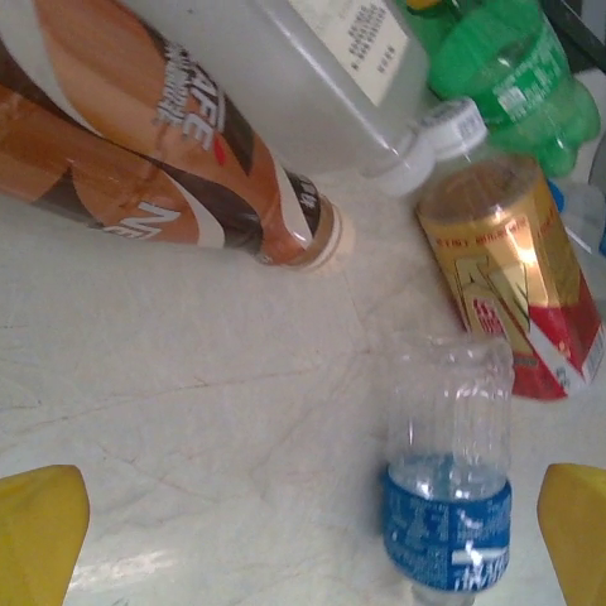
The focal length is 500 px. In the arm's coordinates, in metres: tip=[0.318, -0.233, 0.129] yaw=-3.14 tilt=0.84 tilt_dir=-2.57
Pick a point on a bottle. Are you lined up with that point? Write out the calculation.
Bottle: pixel (446, 485)
Spot straight below the gripper: (97, 398)
Gap right in the image ≈ 0.142 m
Gap up in the image ≈ -0.056 m
Image right, in the arm's axes = (cos(yaw), sin(yaw)) = (cos(-3.14), sin(-3.14)) = (-1.000, -0.002)
Image up, in the arm's axes = (-sin(yaw), cos(yaw)) = (0.002, -1.000)
Move = gap right × image right + gap up × image up = 0.142 × (-1.000, -0.002) + (-0.056) × (0.002, -1.000) = (-0.142, 0.056) m
Target = tip + move = (0.318, -0.233) + (-0.142, 0.056) = (0.176, -0.177) m
Distance to move = √((-0.142)² + 0.056²) = 0.153 m
Lined up (within 0.02 m)? 0.153 ≥ 0.02, so no
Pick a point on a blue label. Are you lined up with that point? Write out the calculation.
Blue label: pixel (448, 546)
Spot straight below the gripper: (97, 398)
Gap right in the image ≈ 0.139 m
Gap up in the image ≈ -0.083 m
Image right, in the arm's axes = (cos(yaw), sin(yaw)) = (cos(-3.14), sin(-3.14)) = (-1.000, -0.002)
Image up, in the arm's axes = (-sin(yaw), cos(yaw)) = (0.002, -1.000)
Move = gap right × image right + gap up × image up = 0.139 × (-1.000, -0.002) + (-0.083) × (0.002, -1.000) = (-0.139, 0.083) m
Target = tip + move = (0.318, -0.233) + (-0.139, 0.083) = (0.179, -0.150) m
Distance to move = √((-0.139)² + 0.083²) = 0.162 m
Lined up (within 0.02 m)? 0.162 ≥ 0.02, so no
